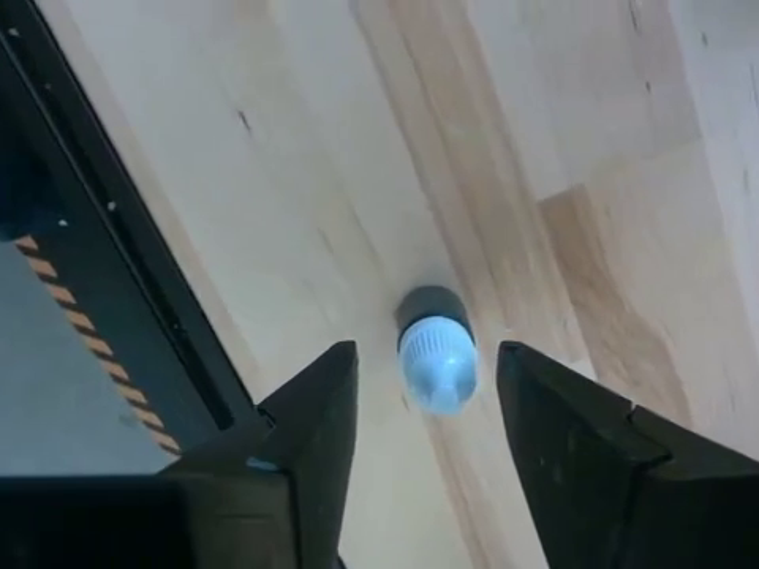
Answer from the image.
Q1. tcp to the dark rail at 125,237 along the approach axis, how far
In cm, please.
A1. roughly 4.0 cm

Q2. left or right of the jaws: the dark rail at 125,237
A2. left

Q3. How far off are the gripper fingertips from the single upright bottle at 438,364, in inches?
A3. roughly 0.3 in

